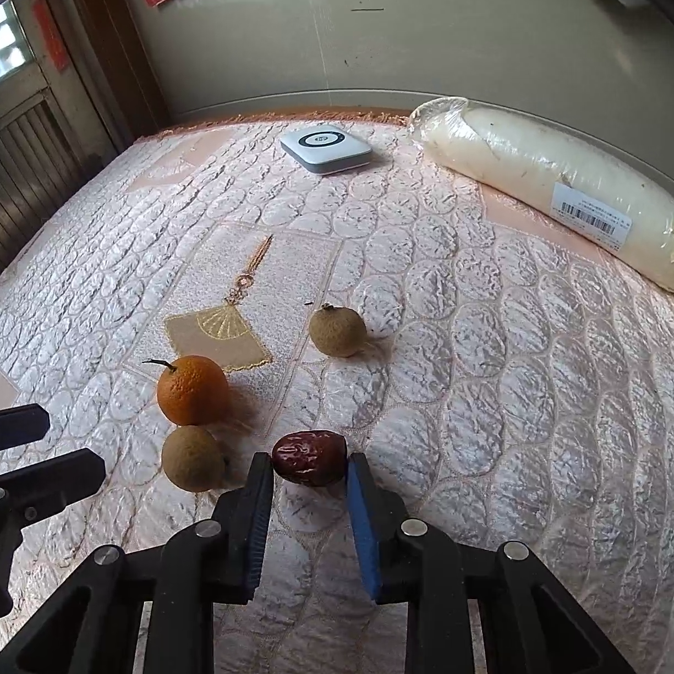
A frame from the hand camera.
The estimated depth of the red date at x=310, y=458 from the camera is 11.5 cm.
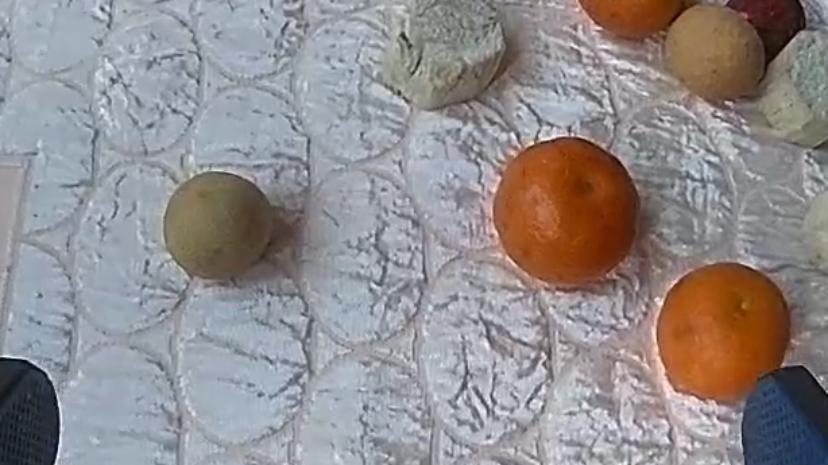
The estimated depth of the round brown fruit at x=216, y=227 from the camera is 17.7 cm.
